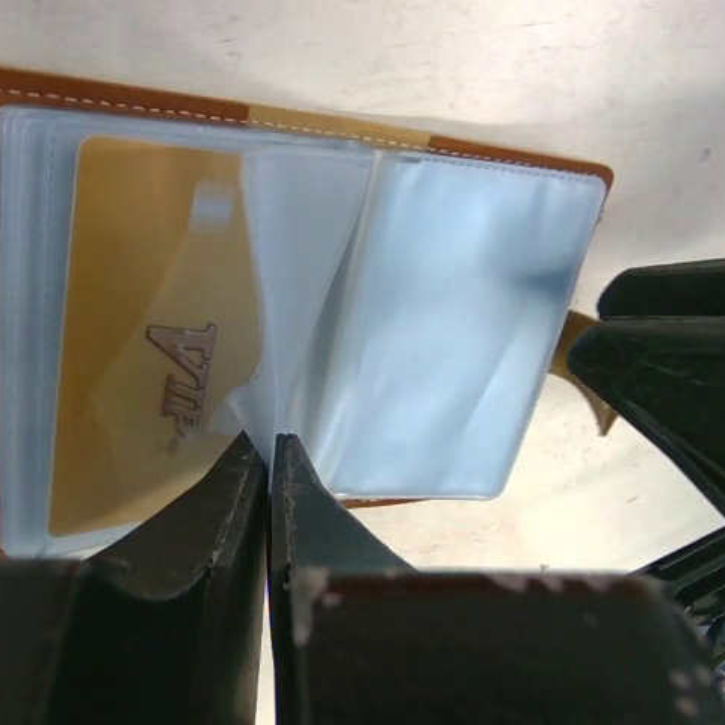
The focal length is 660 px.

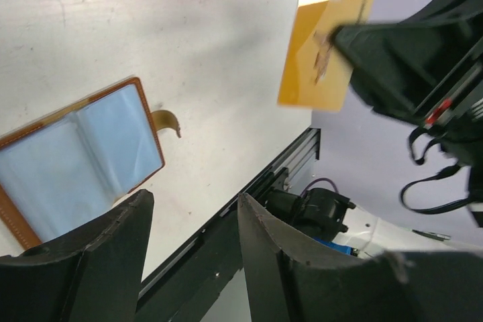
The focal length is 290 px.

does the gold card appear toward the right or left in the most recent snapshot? right
